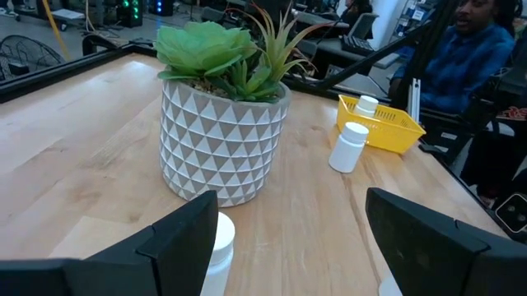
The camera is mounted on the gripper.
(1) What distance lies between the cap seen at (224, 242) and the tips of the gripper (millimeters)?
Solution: 83 millimeters.
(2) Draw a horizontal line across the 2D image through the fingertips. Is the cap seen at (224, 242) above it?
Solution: No.
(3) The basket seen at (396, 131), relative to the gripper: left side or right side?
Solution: Right.
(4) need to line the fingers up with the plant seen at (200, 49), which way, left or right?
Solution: Left.
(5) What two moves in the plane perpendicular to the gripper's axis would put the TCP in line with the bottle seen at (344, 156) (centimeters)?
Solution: 11 centimeters to the right, 9 centimeters down.
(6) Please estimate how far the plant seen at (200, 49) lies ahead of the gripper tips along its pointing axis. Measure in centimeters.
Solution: 15 centimeters.
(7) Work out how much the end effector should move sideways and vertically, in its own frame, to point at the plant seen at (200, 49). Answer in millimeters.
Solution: 67 millimeters to the left, 59 millimeters up.
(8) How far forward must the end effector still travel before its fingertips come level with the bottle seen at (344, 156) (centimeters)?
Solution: 28 centimeters.
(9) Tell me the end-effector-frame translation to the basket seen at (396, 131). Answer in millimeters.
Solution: 227 millimeters to the right, 77 millimeters down, 372 millimeters forward.
